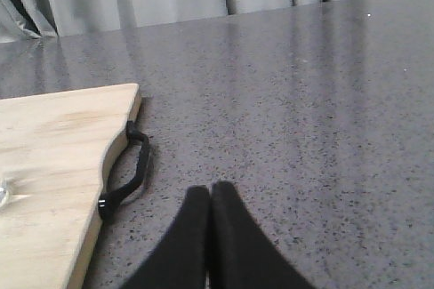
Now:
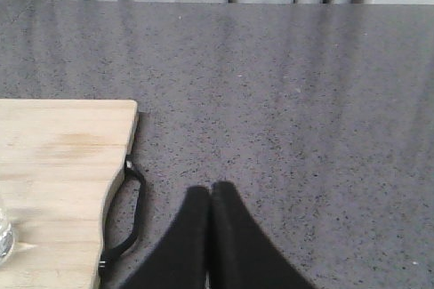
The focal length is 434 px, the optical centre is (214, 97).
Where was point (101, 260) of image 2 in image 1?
[101, 198]
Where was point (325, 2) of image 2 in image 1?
[324, 1]
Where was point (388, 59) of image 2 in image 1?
[395, 28]
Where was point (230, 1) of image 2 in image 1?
[230, 13]
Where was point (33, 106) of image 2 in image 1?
[34, 100]
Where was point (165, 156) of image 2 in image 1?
[171, 124]
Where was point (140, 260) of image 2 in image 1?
[145, 204]
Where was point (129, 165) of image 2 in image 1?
[132, 131]
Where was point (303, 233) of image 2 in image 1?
[324, 160]
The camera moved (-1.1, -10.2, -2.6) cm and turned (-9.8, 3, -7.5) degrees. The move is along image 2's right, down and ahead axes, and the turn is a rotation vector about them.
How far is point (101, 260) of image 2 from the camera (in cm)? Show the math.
Same point in image 1: (101, 198)
Lens distortion: small
Corrected for the turn = (101, 198) rotated by (9.8, -3, 7.5) degrees = (72, 106)
Shift in y = 106 - 260 = -154 px
Pixels from centre = 106 - 97 = 9 px
Depth = (focal length × move down - pixels from centre × move ahead) / shift = (434 × (-10.2) - 9 × (-2.6)) / (-154) = (-4426.8 - (-23.4)) / (-154) = -4403.4 / (-154) = 28.6 cm
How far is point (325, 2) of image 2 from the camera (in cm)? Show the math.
Same point in image 1: (324, 1)
Lens distortion: small
Corrected for the turn = (324, 1) rotated by (9.8, -3, 7.5) degrees = (322, -64)
Shift in y = -64 - 2 = -66 px
Pixels from centre = -64 - 97 = -161 px
Depth = (focal length × move down - pixels from centre × move ahead) / shift = (434 × (-10.2) - (-161) × (-2.6)) / (-66) = (-4426.8 - 418.6) / (-66) = -4845.4 / (-66) = 73.4 cm
